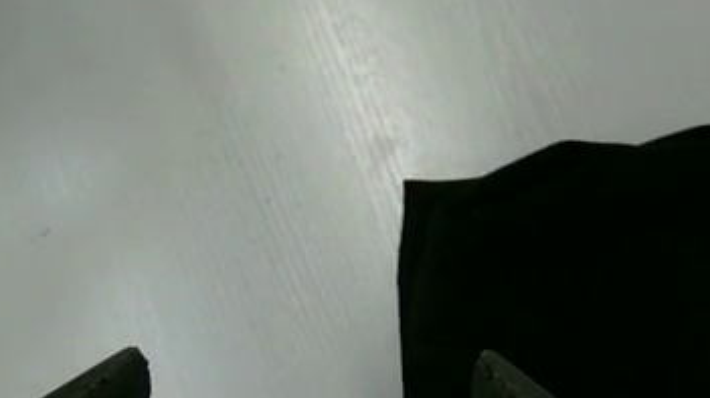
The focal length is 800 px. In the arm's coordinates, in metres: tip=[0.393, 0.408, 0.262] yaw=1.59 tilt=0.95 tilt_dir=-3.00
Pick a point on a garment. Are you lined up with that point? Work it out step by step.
Garment: pixel (648, 277)
Going straight down, the gripper lands at: (412, 339)
Gap right in the image ≈ 0.108 m
Gap up in the image ≈ 0.029 m
Image right, in the arm's axes = (cos(yaw), sin(yaw)) = (cos(1.59), sin(1.59)) = (-0.019, 1.000)
Image up, in the arm's axes = (-sin(yaw), cos(yaw)) = (-1.000, -0.019)
Move = gap right · image right + gap up · image up = 0.108 · (-0.019, 1.000) + 0.029 · (-1.000, -0.019) = (-0.031, 0.107) m
Target = tip + move = (0.393, 0.408) + (-0.031, 0.107) = (0.362, 0.515) m
Length of the move = √((-0.031)² + 0.107²) = 0.111 m
Lined up (within 0.02 m)? 0.111 ≥ 0.02, so no
